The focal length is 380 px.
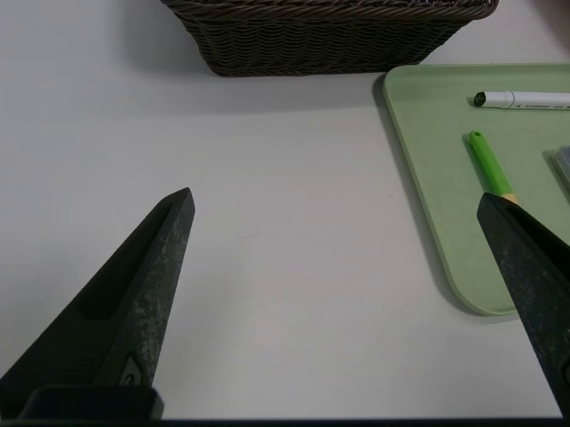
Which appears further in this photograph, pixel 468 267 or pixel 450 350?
pixel 468 267

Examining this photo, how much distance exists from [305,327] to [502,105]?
12.22 inches

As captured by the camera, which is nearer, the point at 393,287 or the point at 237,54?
the point at 393,287

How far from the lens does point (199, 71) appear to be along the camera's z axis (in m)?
0.392

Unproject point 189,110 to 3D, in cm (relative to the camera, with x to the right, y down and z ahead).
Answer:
(-8.9, -9.7, 36.6)

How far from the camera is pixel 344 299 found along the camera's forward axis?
287 mm

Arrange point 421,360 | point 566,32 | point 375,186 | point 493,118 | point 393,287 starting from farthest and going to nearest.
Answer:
point 566,32 → point 493,118 → point 375,186 → point 393,287 → point 421,360

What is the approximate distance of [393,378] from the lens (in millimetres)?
262

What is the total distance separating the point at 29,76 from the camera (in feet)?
1.223

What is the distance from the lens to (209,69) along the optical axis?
0.393 meters

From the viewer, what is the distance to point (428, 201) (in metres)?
0.319

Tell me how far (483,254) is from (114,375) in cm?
31.0

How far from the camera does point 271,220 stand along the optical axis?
316 millimetres

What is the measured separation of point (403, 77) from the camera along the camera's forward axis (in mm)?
402

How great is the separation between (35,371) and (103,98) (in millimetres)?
352

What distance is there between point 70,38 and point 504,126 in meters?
0.457

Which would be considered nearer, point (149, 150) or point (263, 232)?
point (263, 232)

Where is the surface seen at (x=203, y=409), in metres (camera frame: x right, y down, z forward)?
(-0.052, 0.126, 0.247)

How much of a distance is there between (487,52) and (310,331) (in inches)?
15.59

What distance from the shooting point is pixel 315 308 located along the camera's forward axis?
0.283 meters

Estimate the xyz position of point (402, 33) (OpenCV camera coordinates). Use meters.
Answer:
(0.107, -0.164, 0.343)

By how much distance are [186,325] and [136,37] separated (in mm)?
309

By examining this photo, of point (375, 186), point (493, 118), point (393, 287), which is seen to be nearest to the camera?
point (393, 287)
